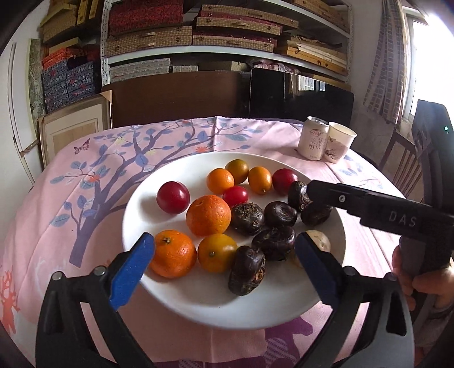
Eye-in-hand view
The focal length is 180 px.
Q1. the smaller orange located at x=220, y=179, width
Give it in m. No need to be exact.
A1. My estimate is 0.03 m.

Q2. In terms of distance to the camera, which is greater: the smaller orange located at x=220, y=179 or the white oval plate?
A2. The smaller orange is deeper.

